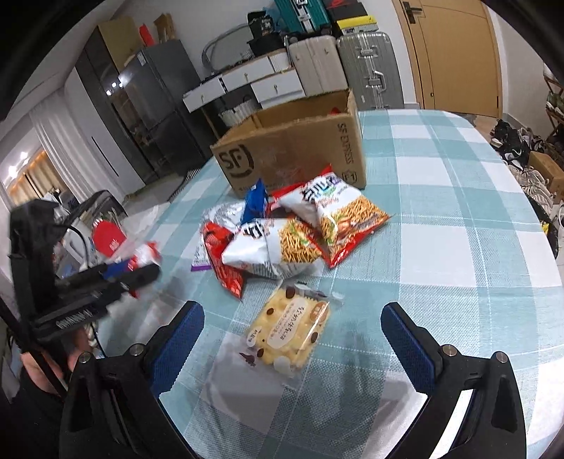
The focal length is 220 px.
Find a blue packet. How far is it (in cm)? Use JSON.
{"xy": [257, 198], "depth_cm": 24.7}
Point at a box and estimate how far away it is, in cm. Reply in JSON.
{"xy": [284, 144], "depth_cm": 26.6}
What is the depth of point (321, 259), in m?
0.24
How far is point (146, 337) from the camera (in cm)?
24.6
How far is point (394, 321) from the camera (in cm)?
9.3
